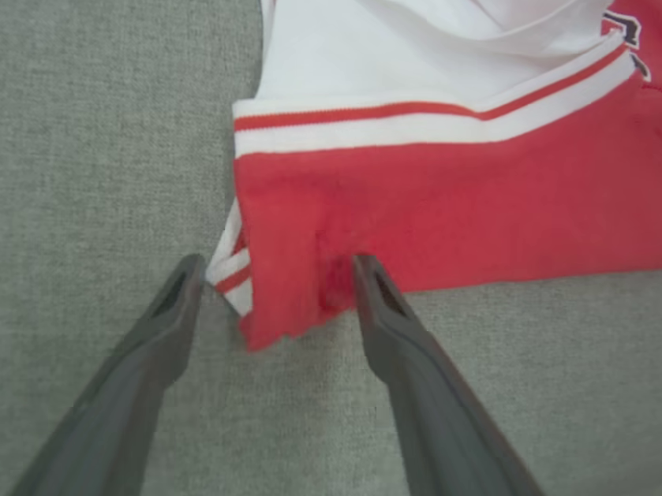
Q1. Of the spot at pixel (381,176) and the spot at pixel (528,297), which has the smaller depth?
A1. Looking at the spot at pixel (381,176) and the spot at pixel (528,297), what sits nearer the lens is the spot at pixel (381,176).

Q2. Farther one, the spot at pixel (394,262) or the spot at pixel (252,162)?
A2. Ranking the spot at pixel (394,262) and the spot at pixel (252,162) by depth, the farther comes out as the spot at pixel (394,262).

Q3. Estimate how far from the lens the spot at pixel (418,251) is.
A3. The spot at pixel (418,251) lies at roughly 122 millimetres from the camera.

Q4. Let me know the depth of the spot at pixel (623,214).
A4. Measured from the camera, the spot at pixel (623,214) is 159 millimetres away.

